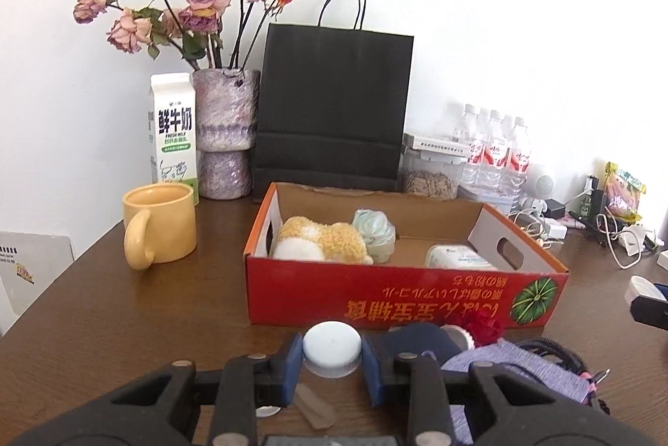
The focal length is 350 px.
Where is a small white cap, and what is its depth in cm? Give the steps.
Location: (332, 345)
Edge pixels: (332, 321), (332, 378)
Size in pixels = 378 - 321 = 57 px
Physical size ~ 2.4 cm
Depth = focal length * physical size / size in pixels = 350 * 2.4 / 57 = 14.7 cm
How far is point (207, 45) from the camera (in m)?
0.475
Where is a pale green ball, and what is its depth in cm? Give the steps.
Location: (375, 234)
Edge pixels: (363, 208), (390, 256)
Size in pixels = sqrt((390 - 363)**2 + (256 - 208)**2) = 55 px
Physical size ~ 7.0 cm
Depth = focal length * physical size / size in pixels = 350 * 7.0 / 55 = 44.5 cm
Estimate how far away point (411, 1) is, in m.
0.553
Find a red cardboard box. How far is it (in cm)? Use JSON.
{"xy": [405, 299], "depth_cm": 30.1}
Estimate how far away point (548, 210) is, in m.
0.707
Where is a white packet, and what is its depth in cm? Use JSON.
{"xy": [458, 257], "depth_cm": 37.4}
